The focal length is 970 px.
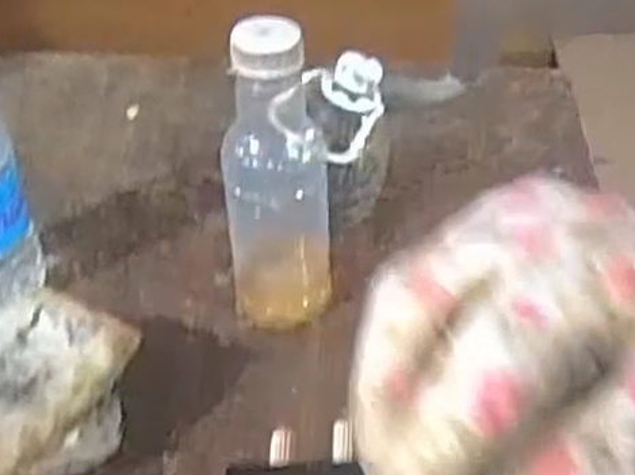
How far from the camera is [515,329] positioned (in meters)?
0.212

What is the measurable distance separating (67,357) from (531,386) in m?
0.380

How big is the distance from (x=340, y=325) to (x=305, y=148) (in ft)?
0.398

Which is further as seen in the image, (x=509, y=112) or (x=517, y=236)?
(x=509, y=112)

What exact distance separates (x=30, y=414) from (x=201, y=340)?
0.140m

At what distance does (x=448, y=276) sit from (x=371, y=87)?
1.443ft

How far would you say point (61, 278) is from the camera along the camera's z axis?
0.693m

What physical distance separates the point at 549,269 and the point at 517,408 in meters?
0.033

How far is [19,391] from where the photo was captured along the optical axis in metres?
0.539

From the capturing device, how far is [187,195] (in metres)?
0.767

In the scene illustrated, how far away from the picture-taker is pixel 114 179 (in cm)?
78.3

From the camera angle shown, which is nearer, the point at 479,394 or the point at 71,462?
the point at 479,394

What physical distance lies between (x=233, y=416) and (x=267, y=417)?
0.066ft

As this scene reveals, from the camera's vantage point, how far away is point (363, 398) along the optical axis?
240 mm

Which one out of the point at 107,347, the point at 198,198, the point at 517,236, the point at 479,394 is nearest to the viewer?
the point at 479,394

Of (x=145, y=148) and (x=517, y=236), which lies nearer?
(x=517, y=236)

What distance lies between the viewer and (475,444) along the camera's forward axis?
21.0 centimetres

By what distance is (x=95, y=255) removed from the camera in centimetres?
70.6

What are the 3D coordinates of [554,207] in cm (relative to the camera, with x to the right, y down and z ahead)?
(6.0, -0.7, 23.7)

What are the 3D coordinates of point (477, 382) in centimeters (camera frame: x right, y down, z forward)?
(3.5, 3.2, 20.9)

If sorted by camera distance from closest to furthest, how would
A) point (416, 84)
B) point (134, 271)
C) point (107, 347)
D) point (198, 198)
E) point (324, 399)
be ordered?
point (107, 347) → point (324, 399) → point (134, 271) → point (198, 198) → point (416, 84)

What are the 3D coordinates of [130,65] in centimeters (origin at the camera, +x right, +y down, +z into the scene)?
(-16.7, -15.6, 90.0)

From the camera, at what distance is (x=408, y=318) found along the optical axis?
23.0cm
